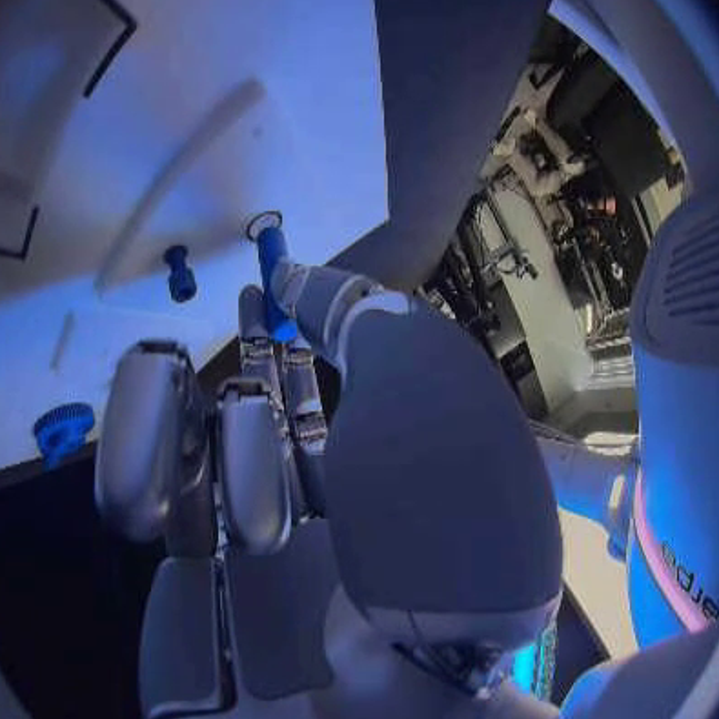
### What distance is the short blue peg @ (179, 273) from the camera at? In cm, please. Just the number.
9.3

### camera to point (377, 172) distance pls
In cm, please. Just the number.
15.0

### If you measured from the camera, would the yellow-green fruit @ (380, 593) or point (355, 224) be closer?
No yellow-green fruit visible.

